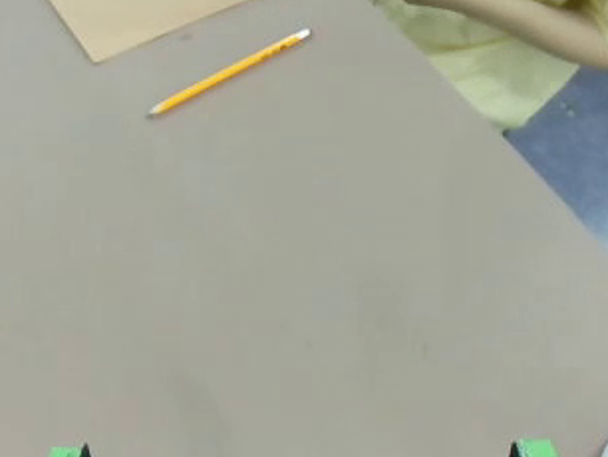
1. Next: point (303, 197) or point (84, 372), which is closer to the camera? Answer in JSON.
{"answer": "point (84, 372)"}
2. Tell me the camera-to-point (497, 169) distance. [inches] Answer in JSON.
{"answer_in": 24.9}
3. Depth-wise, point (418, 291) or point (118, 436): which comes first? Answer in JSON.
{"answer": "point (118, 436)"}
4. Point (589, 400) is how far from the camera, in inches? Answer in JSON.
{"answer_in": 21.2}
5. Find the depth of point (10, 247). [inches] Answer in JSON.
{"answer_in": 20.5}
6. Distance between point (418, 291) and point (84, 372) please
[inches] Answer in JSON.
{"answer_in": 10.3}
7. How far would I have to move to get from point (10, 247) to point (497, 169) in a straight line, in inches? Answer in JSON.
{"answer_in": 16.5}
